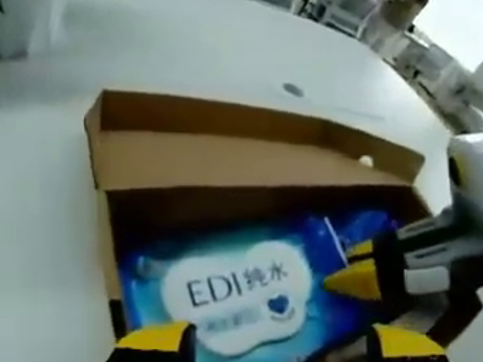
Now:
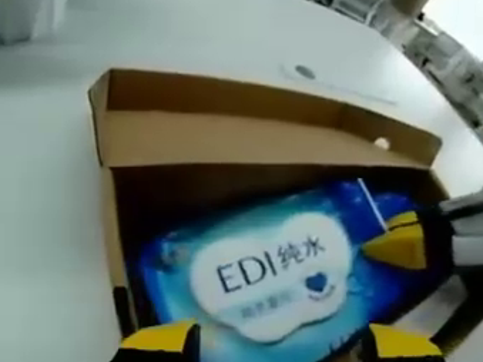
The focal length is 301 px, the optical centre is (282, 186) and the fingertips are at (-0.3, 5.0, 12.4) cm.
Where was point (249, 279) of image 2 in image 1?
[216, 296]
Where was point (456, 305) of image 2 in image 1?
[438, 316]
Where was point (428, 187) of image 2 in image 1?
[409, 203]
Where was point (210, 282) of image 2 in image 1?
[180, 296]
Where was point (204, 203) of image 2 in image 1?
[192, 222]
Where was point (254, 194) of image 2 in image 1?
[237, 213]
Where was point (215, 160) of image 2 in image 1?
[202, 183]
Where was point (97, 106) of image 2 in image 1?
[91, 127]
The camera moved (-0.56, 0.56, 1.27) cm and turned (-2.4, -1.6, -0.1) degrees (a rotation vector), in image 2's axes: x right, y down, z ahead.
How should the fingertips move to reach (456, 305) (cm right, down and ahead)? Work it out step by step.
Match in image 1: (438, 316)
Lens distortion: too large to triangulate
Depth by eye: about 21.5 cm
Right of the camera: about 15.2 cm
Down from the camera: about 10.4 cm
Offset = (right, down, depth) - fingertips = (15.2, 10.4, 21.5) - (-0.3, 5.0, 12.4) = (15.5, 5.4, 9.1) cm
Would closing now pinch that exact spot? no
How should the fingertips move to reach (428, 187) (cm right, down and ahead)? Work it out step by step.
Match in image 1: (409, 203)
Lens distortion: too large to triangulate
Depth by eye: about 28.8 cm
Right of the camera: about 15.2 cm
Down from the camera: about 0.1 cm
Offset = (right, down, depth) - fingertips = (15.2, 0.1, 28.8) - (-0.3, 5.0, 12.4) = (15.5, -4.9, 16.4) cm
Would closing now pinch that exact spot? no
